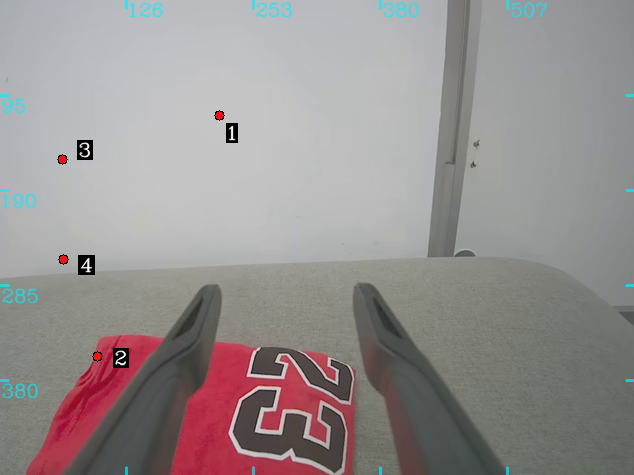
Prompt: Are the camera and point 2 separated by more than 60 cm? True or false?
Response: False.

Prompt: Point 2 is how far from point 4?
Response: ~64.2 cm.

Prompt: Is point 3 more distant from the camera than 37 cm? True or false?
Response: True.

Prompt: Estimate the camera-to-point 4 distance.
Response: ~75.6 cm.

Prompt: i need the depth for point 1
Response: ~62.5 cm.

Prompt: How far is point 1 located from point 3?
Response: ~36.8 cm.

